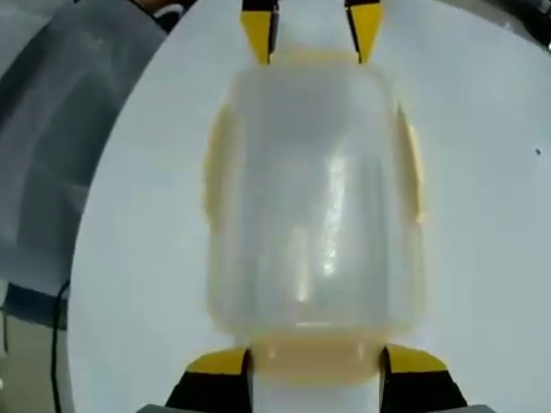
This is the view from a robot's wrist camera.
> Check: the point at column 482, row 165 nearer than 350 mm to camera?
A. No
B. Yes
B
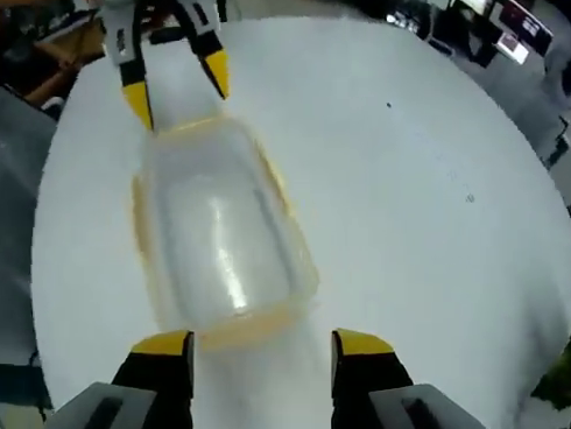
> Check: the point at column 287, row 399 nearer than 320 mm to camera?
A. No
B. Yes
B
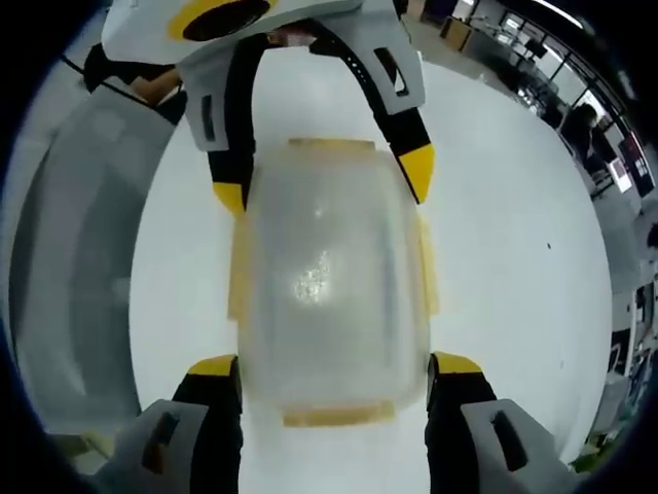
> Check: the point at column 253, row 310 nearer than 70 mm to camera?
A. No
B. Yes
A
